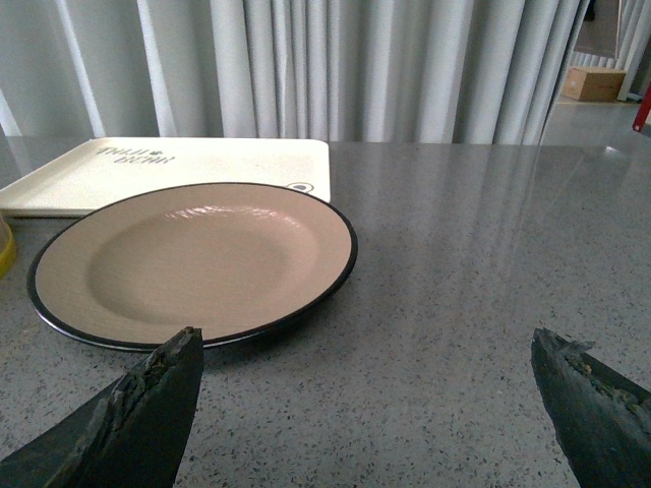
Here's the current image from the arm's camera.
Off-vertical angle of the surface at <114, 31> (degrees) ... 1
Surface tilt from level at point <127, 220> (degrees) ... 30
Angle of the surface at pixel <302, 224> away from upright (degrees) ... 54
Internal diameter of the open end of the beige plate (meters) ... 0.203
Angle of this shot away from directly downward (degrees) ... 61
